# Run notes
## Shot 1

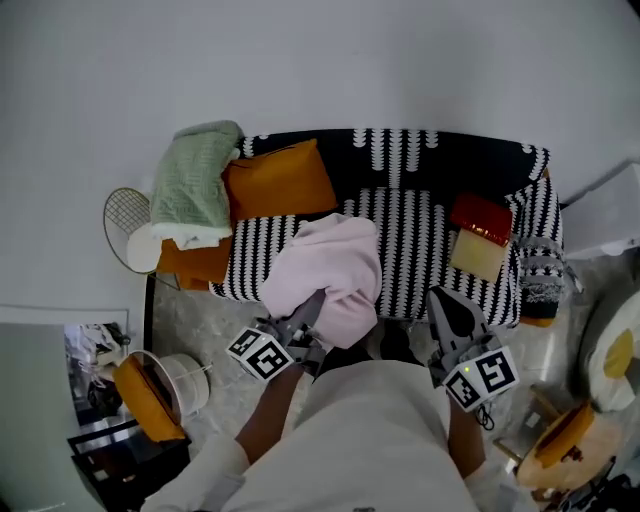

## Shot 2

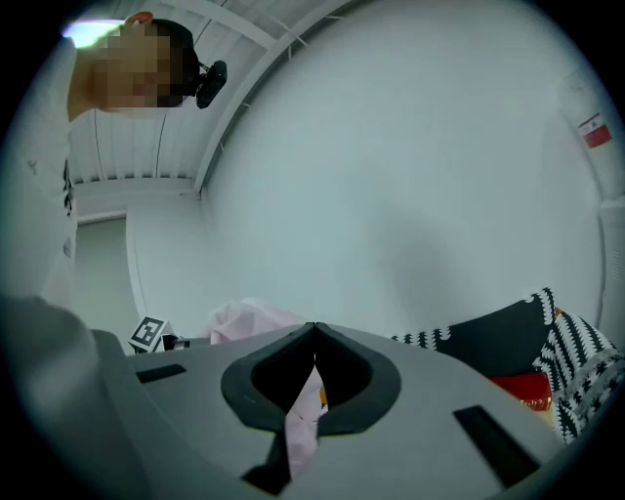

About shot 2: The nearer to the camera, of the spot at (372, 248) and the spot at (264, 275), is the spot at (372, 248).
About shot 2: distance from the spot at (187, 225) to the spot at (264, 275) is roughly 137.1 cm
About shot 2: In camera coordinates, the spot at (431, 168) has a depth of 42.7 cm.
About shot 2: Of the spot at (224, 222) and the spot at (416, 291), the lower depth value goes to the spot at (416, 291).
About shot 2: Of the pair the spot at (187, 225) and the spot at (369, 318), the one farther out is the spot at (187, 225).
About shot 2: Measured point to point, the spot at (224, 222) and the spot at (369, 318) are 157.4 cm apart.
